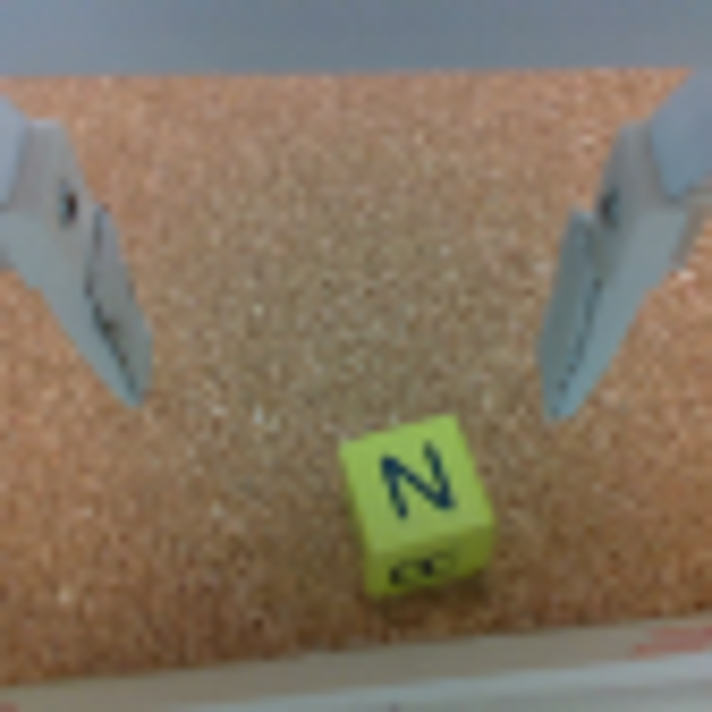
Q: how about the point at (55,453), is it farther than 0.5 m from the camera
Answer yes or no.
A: No
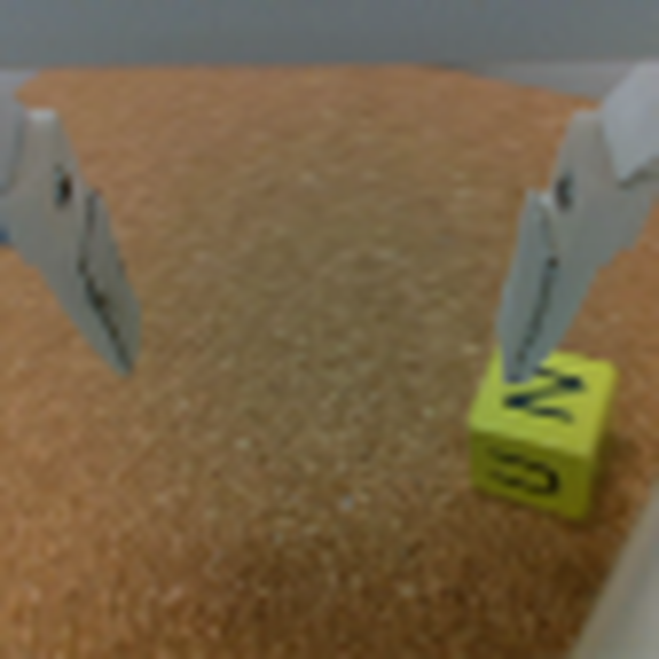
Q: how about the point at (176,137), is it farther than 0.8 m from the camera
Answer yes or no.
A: No
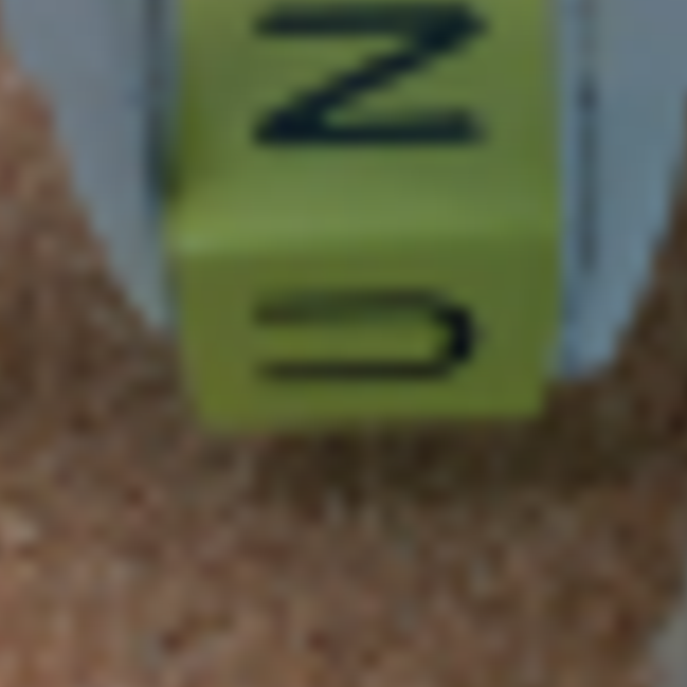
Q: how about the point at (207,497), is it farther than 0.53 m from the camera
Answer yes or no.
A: No
